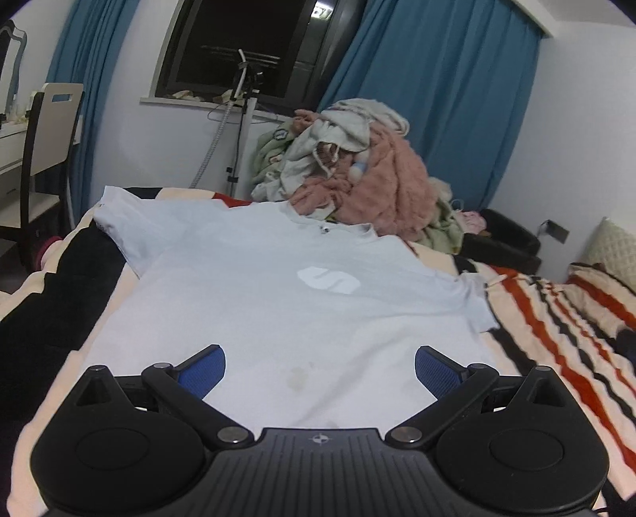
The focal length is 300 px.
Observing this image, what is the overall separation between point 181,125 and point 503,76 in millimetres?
2160

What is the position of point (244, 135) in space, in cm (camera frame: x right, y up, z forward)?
(-34.7, 64.9, 120.5)

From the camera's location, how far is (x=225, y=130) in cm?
131.1

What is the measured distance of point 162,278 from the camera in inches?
13.29

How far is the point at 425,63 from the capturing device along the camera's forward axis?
137.3 cm

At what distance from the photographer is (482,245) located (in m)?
1.288

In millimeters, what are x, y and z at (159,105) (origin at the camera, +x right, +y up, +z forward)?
(-907, 975, 1275)

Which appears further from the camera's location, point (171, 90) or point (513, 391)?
point (171, 90)

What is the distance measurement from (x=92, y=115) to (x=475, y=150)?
8.049 feet

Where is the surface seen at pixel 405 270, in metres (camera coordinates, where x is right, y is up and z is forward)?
(0.176, 0.016, 0.599)

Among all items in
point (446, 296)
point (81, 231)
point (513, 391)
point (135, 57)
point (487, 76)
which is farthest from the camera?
point (487, 76)

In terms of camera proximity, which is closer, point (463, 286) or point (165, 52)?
point (463, 286)

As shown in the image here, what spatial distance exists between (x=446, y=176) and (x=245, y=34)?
1600mm

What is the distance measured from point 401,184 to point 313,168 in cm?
38.4

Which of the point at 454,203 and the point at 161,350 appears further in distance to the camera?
the point at 454,203

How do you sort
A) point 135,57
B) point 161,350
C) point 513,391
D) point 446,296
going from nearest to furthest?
point 513,391, point 161,350, point 446,296, point 135,57

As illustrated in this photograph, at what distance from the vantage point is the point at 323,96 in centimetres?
142.0

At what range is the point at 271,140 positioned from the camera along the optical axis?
134.4cm

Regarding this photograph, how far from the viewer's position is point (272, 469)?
0.049m

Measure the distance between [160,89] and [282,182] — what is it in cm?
103.0

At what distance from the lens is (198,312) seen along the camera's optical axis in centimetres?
31.9

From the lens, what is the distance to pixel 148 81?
1.178 meters

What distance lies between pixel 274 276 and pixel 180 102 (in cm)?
148.2
